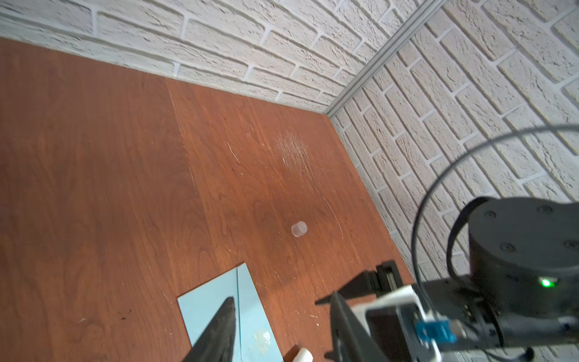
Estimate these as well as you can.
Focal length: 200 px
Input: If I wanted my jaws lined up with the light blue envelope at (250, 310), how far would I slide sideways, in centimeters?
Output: Should be 5.0cm left.
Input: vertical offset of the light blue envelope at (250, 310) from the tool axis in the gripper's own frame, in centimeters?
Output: The gripper should go 21.8cm down.
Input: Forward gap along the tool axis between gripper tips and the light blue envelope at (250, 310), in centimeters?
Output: About 14.8cm.
